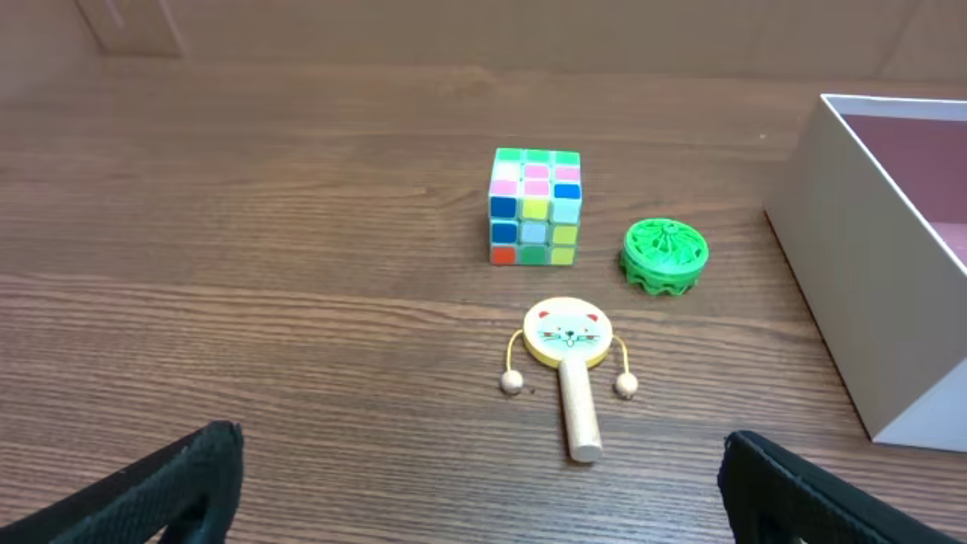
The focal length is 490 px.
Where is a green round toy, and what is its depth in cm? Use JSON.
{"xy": [665, 256], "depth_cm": 30.7}
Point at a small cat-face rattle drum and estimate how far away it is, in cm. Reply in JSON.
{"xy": [570, 351], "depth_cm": 26.8}
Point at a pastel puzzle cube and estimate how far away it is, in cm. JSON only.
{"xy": [537, 204], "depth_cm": 29.8}
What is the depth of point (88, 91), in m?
0.544
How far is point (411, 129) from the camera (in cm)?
47.0
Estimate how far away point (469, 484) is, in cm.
22.9
